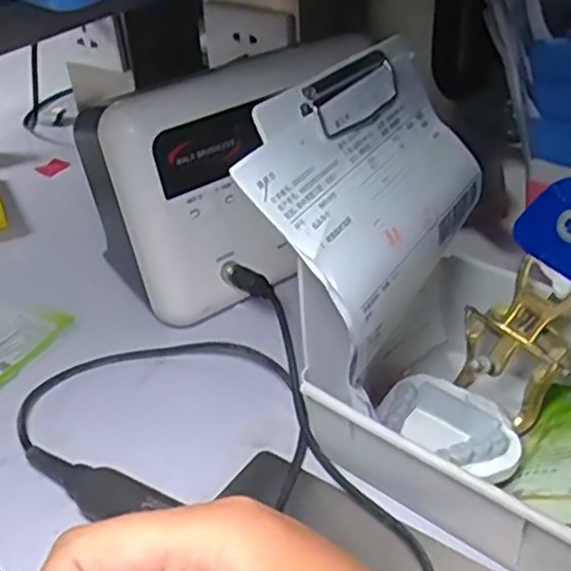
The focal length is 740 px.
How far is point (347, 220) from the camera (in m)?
0.348
